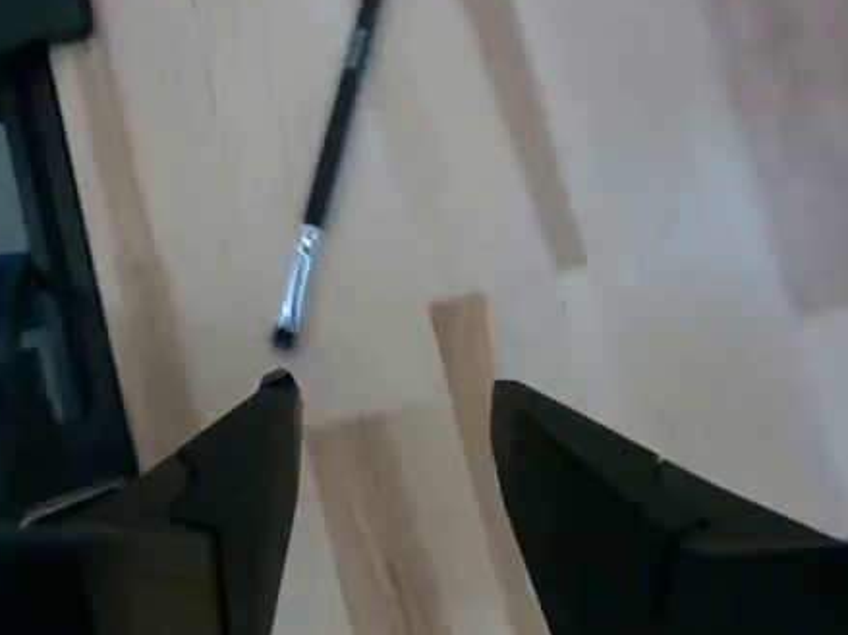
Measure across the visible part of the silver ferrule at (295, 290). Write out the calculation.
Real size ≈ 3.1 cm
Opposite edges: (286, 333), (311, 226)
Size in pixels = √((311 − 286)² + (333 − 226)²) = 110 px
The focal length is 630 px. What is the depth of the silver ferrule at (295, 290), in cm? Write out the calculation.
Distance = focal length × real size ÷ size in pixels = 630 × 3.1 ÷ 110 = 17.8 cm
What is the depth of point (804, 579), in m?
0.04
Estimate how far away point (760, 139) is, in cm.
15.4
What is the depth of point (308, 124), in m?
0.18
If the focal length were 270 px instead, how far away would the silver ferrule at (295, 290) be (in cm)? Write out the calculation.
Distance = focal length × real size ÷ size in pixels = 270 × 3.1 ÷ 110 = 7.6 cm
